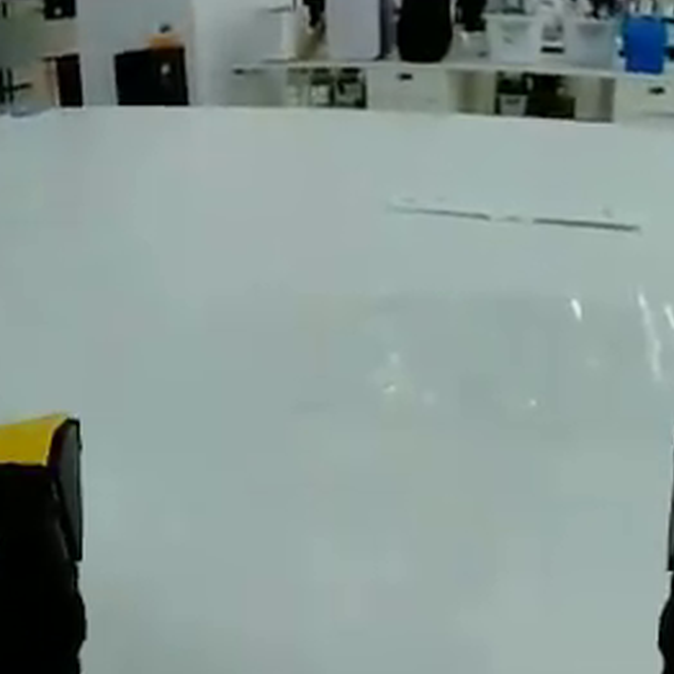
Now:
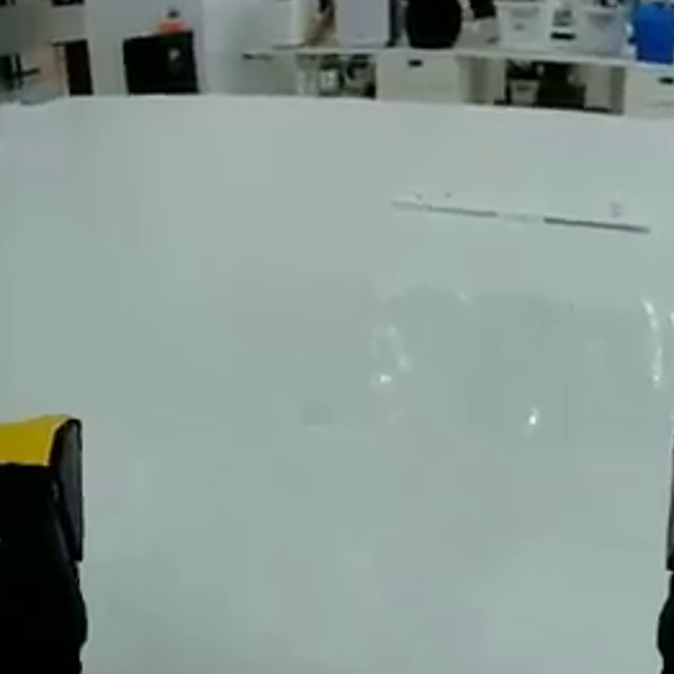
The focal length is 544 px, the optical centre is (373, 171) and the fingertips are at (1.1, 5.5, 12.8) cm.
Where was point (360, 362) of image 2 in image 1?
[357, 366]
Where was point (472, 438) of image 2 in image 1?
[470, 436]
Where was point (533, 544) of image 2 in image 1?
[533, 539]
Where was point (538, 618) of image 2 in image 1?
[540, 613]
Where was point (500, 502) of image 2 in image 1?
[499, 499]
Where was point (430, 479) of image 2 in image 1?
[429, 477]
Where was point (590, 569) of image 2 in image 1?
[591, 563]
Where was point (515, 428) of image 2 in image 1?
[514, 425]
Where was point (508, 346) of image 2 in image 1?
[504, 344]
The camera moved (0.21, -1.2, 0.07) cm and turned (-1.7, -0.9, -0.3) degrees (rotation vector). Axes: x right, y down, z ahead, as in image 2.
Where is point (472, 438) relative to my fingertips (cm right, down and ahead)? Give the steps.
Same point in image 1: (470, 436)
Lens distortion: too large to triangulate
Estimated depth ≈ 28.4 cm
Right of the camera ≈ 5.7 cm
Down from the camera ≈ 15.4 cm
From the fingertips = (right, down, depth) - fingertips = (5.7, 15.4, 28.4) - (1.1, 5.5, 12.8) = (4.6, 9.9, 15.6) cm
If I closed now, would that point be between the fingertips? no
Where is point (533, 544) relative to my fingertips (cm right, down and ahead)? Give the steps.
Same point in image 1: (533, 539)
Lens distortion: too large to triangulate
Estimated depth ≈ 20.6 cm
Right of the camera ≈ 7.6 cm
Down from the camera ≈ 17.7 cm
From the fingertips = (right, down, depth) - fingertips = (7.6, 17.7, 20.6) - (1.1, 5.5, 12.8) = (6.5, 12.2, 7.8) cm
If I closed now, would that point be between the fingertips? no
